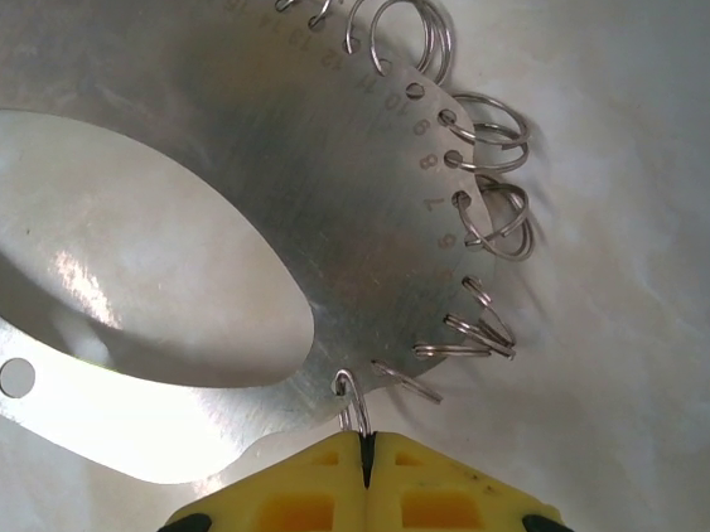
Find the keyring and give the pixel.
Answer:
(493, 217)

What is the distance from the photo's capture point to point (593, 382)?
126 mm

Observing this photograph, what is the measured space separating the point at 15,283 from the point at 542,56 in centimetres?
14.8

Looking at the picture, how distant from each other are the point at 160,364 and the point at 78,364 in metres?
0.021

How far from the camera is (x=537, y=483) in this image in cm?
12.6

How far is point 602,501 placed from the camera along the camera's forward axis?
4.94 inches

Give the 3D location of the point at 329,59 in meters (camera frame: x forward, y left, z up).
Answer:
(0.122, 0.006, 0.051)

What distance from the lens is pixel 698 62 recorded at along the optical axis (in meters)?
0.124

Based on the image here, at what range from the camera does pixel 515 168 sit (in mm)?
126

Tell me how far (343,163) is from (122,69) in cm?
6.0

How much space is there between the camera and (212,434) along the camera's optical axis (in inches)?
4.91

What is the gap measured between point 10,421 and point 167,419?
1.69 inches

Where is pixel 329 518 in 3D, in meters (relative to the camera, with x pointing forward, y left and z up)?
(0.070, 0.004, -0.036)

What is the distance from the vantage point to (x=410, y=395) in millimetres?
127

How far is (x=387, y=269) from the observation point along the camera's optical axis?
121 millimetres
